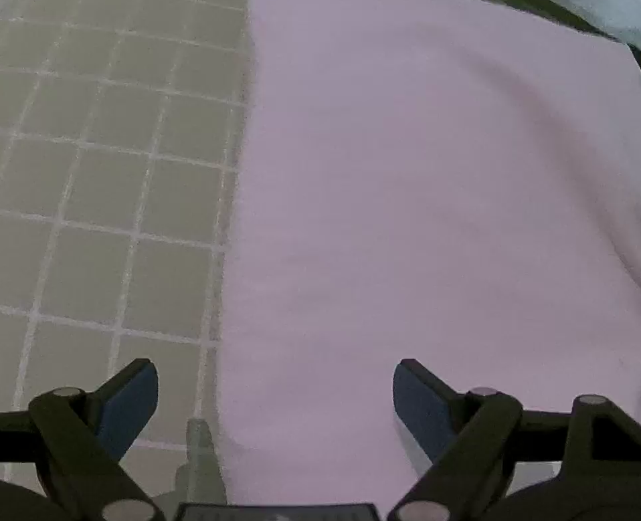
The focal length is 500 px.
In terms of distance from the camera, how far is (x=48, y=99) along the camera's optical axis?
0.745 ft

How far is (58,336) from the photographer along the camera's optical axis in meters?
0.186

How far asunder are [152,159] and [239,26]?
0.412 ft

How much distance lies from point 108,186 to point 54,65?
91 mm

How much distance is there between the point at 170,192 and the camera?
230mm

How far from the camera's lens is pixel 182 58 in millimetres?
268

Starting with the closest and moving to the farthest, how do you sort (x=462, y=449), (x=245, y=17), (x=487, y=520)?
(x=487, y=520), (x=462, y=449), (x=245, y=17)

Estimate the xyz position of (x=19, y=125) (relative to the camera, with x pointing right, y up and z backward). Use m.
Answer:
(-0.152, 0.069, -0.216)

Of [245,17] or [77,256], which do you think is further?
[245,17]

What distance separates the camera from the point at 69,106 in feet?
0.754

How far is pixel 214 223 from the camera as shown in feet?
0.763

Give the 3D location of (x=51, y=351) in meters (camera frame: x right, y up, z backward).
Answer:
(-0.109, -0.038, -0.182)

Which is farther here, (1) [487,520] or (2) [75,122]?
(2) [75,122]

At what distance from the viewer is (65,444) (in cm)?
7.4

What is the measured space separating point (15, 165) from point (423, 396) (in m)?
0.210

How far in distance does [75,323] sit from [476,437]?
16.8 centimetres

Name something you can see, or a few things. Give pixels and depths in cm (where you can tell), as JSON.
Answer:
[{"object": "pale pink garment", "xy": [437, 192]}, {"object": "green gridded mat", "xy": [63, 138], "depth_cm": 22.2}]

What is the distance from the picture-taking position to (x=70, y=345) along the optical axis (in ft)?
0.611
